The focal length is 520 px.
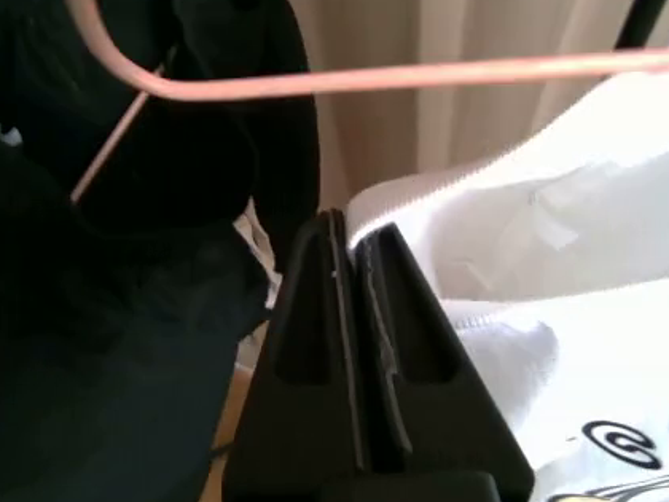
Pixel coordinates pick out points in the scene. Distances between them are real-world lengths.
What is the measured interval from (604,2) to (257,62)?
22.22 inches

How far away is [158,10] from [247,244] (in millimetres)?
159

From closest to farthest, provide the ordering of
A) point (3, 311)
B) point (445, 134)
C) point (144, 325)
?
point (3, 311) → point (144, 325) → point (445, 134)

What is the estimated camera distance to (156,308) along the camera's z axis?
11.75 inches

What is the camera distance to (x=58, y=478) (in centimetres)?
26.3

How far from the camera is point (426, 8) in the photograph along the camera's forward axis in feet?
2.108

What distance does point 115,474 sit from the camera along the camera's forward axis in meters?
0.301

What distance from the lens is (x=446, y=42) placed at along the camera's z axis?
694 millimetres

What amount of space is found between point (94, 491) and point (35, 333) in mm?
109

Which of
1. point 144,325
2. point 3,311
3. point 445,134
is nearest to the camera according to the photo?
point 3,311

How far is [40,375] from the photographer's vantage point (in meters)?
0.246

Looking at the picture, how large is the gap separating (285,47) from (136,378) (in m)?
0.270

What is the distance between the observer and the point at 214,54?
0.317 meters

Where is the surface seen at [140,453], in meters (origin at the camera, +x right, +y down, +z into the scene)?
(-0.121, 0.127, 0.317)

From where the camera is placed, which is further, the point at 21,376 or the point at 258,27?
the point at 258,27

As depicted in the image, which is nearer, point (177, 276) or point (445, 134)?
point (177, 276)

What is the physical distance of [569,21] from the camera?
717 mm

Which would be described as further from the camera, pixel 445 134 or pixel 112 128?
pixel 445 134

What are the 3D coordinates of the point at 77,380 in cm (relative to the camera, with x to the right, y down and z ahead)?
(-13.4, 6.7, 26.2)

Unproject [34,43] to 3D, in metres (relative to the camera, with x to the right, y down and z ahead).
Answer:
(-0.158, -0.109, 0.264)

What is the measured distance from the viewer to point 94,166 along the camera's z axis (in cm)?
29.8

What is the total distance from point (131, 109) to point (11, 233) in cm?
13.2

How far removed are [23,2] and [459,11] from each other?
543 mm
